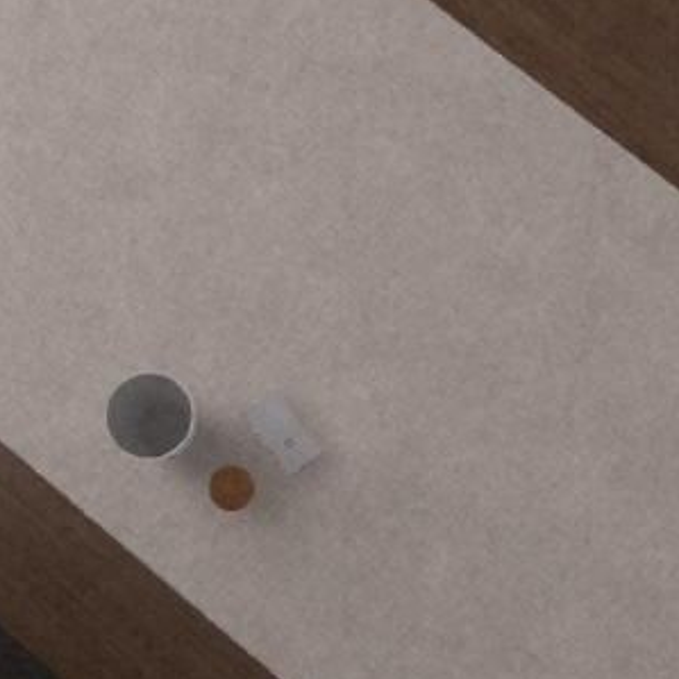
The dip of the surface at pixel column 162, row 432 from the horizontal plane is 0°.
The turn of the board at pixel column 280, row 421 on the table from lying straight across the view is 53°.
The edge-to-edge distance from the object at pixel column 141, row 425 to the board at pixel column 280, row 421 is 0.043 m.
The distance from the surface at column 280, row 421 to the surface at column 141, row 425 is 0.124 m.
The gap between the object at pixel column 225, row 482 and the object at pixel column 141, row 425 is 0.032 m.
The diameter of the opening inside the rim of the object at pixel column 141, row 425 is 0.067 m.
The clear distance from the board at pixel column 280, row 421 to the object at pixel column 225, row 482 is 0.028 m.
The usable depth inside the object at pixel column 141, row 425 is 0.094 m.
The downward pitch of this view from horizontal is 77°.
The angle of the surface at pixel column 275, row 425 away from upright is 89°.
